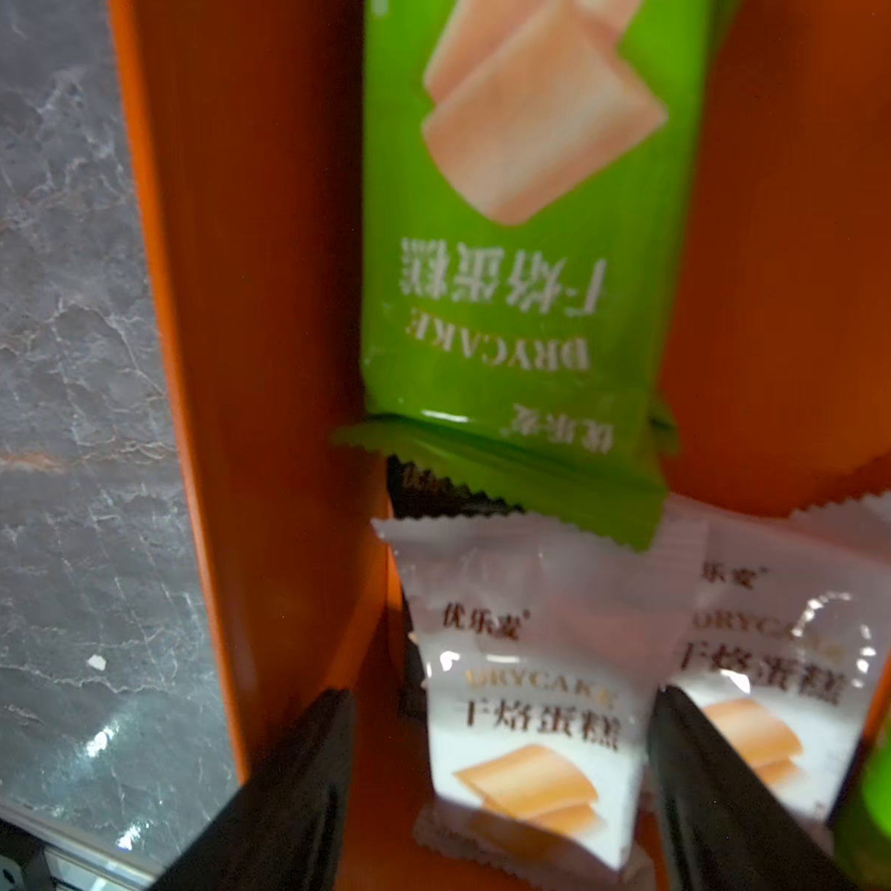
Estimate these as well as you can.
Operator: Say how far the tool tip is from the green packet near column 529, row 103. No need to be exact.
Robot: 0.09 m.
Operator: what's the in-plane offset to the white foil cookie packet near column 549, row 617 from the tool tip's line
No need to be exact.
Robot: Right: 0.01 m / up: 0.02 m.
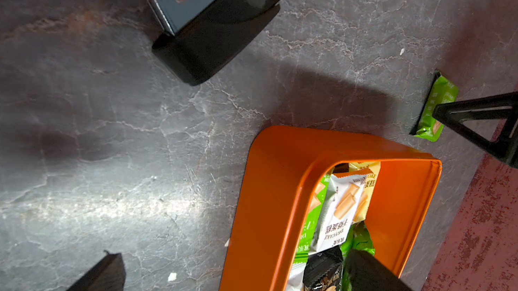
Operator: Say how far the tool tip is from the green packet near column 443, row 94. No need to be exact.
Robot: 0.33 m.
Operator: what's the in-plane offset to the black stapler near column 219, row 6 from the tool tip's line
No need to be exact.
Robot: Left: 0.01 m / up: 0.09 m.
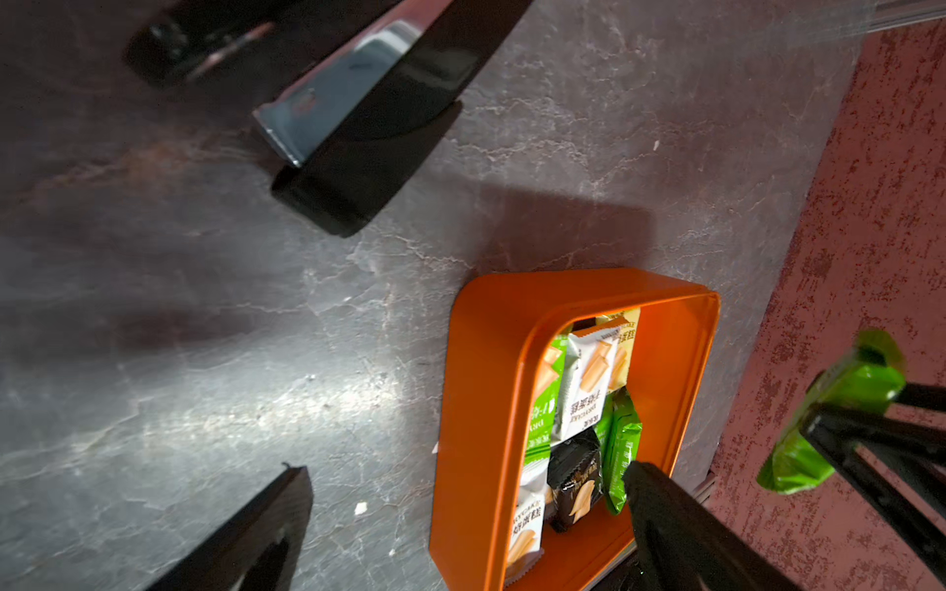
Operator: Say how far the tool tip is from the green packet near column 625, row 421. No need to be exact.
Robot: 0.20 m.
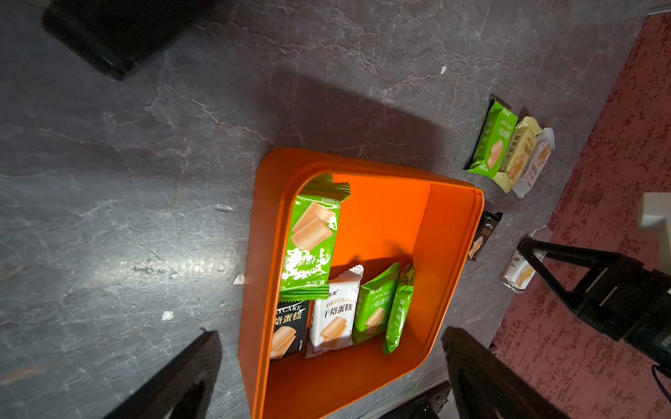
Operator: Say how far the tool tip is from the cream packet near column 332, row 325. No need to be exact.
Robot: 0.13 m.
